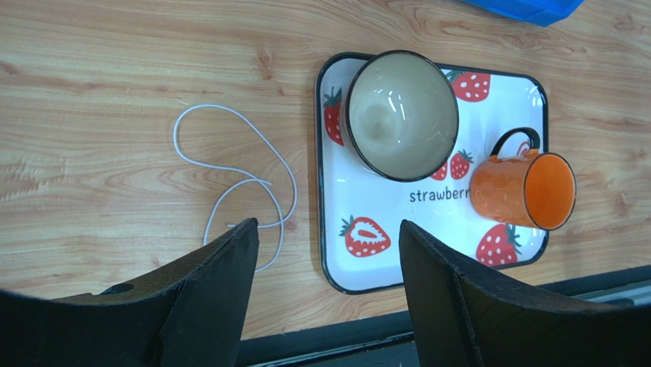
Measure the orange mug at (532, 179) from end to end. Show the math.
True size ≈ 9.8 cm
Endpoints: (501, 221), (553, 153)
Size in the image = √((553 - 501)² + (221 - 153)²) = 86 px
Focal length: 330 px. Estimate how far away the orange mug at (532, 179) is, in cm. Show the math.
Depth = focal length × true size / size in the image = 330 × 9.8 / 86 = 37.6 cm
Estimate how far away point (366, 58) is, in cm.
36.6
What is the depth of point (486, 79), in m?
0.44
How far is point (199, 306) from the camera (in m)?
0.08
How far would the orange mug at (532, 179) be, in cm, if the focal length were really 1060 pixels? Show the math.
Depth = focal length × true size / size in the image = 1060 × 9.8 / 86 = 120.8 cm
